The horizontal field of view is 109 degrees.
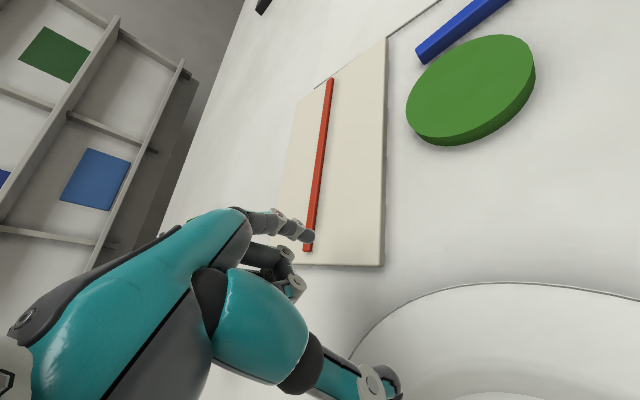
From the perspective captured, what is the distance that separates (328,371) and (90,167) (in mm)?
1563

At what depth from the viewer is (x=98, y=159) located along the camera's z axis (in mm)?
1157

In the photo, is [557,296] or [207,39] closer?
[557,296]

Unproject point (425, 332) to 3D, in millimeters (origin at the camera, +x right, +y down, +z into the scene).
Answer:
(50, 63, 111)

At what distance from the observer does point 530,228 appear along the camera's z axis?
0.109 metres

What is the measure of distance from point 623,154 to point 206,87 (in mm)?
2755

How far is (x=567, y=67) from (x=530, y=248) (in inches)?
3.78

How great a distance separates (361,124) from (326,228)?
0.322 feet

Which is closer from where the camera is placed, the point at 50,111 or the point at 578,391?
the point at 578,391

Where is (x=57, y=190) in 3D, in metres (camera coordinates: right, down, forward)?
(-1.188, -0.043, 1.050)

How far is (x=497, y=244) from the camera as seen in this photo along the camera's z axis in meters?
0.116

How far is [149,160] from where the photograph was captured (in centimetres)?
131.4

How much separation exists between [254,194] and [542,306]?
0.317 metres

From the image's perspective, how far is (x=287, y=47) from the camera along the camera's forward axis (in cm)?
46.1

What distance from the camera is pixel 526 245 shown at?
10.8 cm

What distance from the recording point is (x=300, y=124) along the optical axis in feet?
0.964

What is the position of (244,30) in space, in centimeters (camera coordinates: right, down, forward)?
(-30.4, -68.2, 93.4)

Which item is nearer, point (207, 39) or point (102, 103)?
point (102, 103)

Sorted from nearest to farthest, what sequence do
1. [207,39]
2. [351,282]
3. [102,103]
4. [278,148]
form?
[351,282] → [278,148] → [102,103] → [207,39]

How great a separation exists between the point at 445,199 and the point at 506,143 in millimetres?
43

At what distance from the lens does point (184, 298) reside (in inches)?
1.80

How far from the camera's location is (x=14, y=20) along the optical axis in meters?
1.049

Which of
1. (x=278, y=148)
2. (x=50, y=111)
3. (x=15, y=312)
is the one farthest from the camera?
(x=50, y=111)
